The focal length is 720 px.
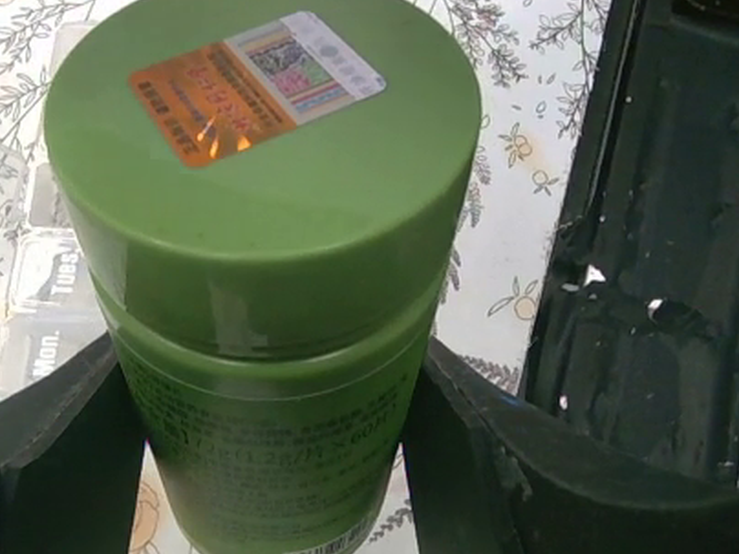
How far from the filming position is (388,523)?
0.785 ft

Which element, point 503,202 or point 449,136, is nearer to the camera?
point 449,136

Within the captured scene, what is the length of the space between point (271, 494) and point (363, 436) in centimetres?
1.8

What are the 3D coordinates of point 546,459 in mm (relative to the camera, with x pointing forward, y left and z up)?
(82, -19, -20)

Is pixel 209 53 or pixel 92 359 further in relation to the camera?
pixel 92 359

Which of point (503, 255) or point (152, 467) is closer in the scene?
point (152, 467)

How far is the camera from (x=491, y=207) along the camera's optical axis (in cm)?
27.5

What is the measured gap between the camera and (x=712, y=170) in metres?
0.292

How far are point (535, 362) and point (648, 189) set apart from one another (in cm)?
8.4

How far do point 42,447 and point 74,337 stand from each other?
0.151 meters

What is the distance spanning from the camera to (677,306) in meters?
0.274

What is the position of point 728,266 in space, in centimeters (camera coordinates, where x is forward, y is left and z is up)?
(28.0, -13.1, 0.4)

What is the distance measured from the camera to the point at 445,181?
0.071 meters

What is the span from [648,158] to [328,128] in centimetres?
24.6

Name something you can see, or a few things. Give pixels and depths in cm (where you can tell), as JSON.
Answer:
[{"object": "green bottle", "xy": [260, 174], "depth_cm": 7.0}, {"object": "clear containers", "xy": [46, 287]}]

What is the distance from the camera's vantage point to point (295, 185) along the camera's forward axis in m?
0.070

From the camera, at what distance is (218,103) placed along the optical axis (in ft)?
0.250

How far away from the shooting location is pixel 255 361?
0.079 m
